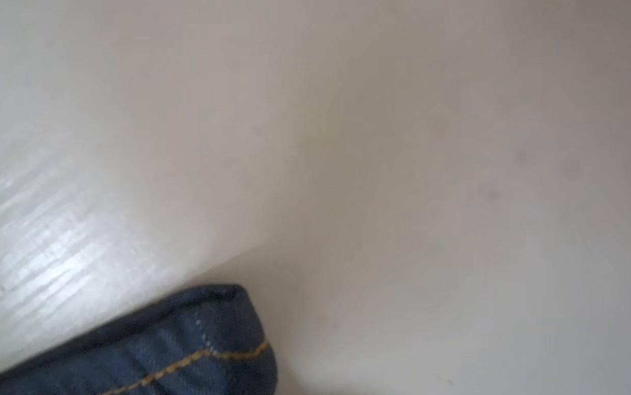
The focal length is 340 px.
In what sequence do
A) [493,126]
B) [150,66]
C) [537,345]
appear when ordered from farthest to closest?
[537,345]
[493,126]
[150,66]

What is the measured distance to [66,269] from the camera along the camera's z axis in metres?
0.074

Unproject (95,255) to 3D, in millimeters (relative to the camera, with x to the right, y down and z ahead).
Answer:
(-54, 13, 75)

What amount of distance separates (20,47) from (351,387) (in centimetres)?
11.6

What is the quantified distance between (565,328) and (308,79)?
10.0cm

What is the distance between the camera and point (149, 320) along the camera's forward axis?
0.081 meters

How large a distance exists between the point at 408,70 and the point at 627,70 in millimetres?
47

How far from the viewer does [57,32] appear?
0.061m

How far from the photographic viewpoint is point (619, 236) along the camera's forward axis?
0.105 m

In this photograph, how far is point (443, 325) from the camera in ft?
0.337

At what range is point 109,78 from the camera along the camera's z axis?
65mm

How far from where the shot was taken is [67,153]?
0.220 ft

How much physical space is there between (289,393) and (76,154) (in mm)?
85

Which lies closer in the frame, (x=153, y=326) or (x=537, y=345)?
(x=153, y=326)

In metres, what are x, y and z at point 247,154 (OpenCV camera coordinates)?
(-0.016, -0.009, 0.076)

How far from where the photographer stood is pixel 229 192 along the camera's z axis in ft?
0.256

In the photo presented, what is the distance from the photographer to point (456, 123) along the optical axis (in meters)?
0.085

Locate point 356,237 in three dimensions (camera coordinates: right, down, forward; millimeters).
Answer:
(9, 10, 88)

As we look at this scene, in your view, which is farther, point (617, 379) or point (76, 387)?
point (617, 379)

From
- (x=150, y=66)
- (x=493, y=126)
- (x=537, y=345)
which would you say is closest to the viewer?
(x=150, y=66)

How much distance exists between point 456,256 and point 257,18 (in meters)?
0.072

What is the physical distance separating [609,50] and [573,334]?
72mm

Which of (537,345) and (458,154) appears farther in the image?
(537,345)
